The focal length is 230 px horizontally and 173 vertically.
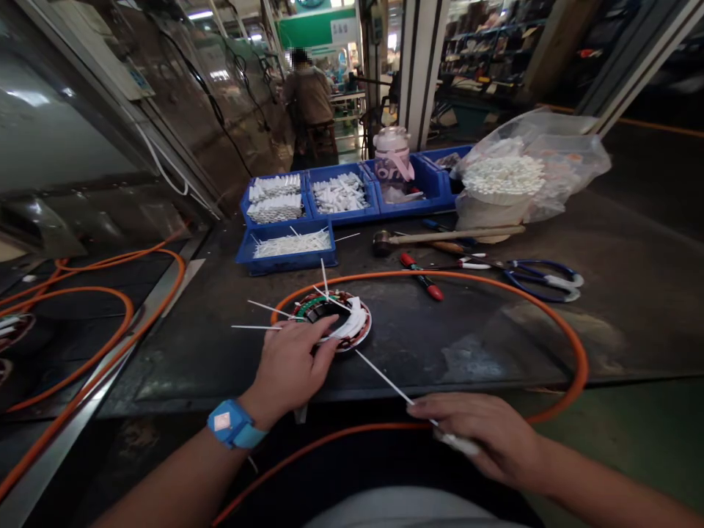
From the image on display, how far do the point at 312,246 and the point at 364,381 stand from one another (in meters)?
0.334

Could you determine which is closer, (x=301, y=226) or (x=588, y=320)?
(x=588, y=320)

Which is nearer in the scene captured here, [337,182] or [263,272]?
[263,272]

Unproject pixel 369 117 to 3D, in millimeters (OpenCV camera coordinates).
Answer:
(89, -1072, 1257)

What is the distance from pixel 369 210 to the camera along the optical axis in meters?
0.536

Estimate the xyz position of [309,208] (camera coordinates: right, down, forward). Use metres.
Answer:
(-0.101, -0.172, 0.529)

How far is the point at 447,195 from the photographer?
53.5 cm

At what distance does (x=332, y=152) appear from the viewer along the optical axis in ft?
9.165

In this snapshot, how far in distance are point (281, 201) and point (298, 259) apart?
0.650 feet

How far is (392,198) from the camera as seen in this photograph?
57.7cm

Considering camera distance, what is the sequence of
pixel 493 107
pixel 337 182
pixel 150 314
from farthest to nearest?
pixel 493 107
pixel 337 182
pixel 150 314

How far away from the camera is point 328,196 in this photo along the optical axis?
57.8cm

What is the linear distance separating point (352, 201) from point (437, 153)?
32.1 cm

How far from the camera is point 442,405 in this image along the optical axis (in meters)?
0.210

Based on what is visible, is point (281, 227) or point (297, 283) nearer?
point (297, 283)

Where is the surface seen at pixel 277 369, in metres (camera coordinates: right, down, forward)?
(-0.077, 0.143, 0.233)

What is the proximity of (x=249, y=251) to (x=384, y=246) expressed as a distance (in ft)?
0.945

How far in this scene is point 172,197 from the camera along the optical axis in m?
0.554

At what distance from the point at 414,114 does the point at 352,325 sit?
2.260ft

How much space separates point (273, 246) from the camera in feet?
1.612

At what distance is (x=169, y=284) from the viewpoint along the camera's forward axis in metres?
0.484

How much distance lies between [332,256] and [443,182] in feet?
1.129

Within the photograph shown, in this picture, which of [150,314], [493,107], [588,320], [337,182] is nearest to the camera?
[588,320]
